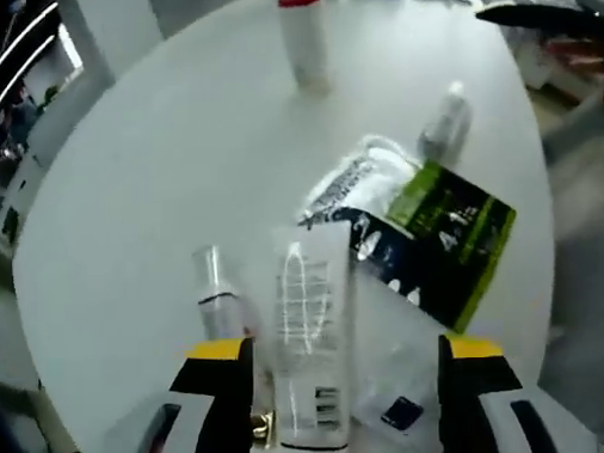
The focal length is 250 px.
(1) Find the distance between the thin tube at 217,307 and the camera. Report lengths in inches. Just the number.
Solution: 6.1
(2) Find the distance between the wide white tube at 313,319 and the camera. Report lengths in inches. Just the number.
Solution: 5.8
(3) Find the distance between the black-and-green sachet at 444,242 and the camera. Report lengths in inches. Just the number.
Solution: 6.6
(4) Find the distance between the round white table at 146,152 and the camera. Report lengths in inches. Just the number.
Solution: 12.0
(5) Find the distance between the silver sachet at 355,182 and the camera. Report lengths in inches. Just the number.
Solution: 8.1
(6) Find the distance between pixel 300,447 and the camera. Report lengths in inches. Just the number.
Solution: 4.2
